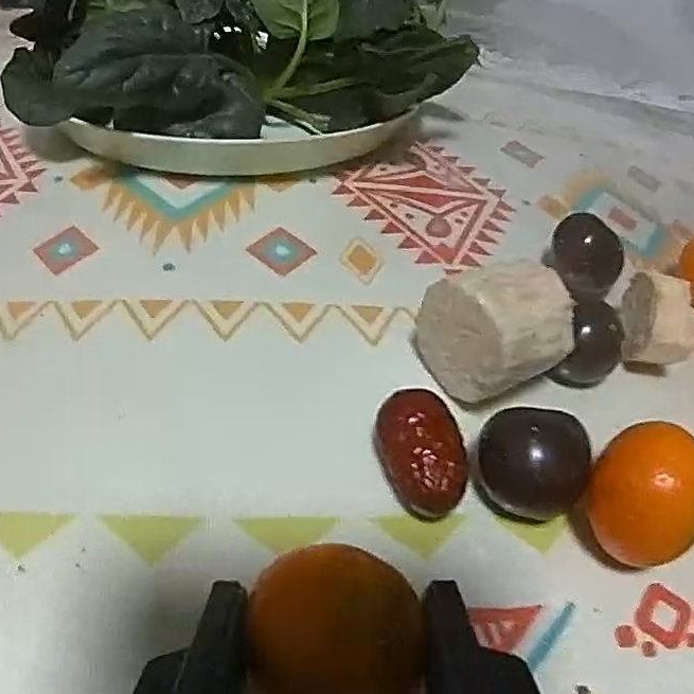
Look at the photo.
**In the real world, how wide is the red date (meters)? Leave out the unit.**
0.019

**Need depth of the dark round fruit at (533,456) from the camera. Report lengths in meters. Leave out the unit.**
0.142

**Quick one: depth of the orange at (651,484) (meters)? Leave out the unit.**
0.129

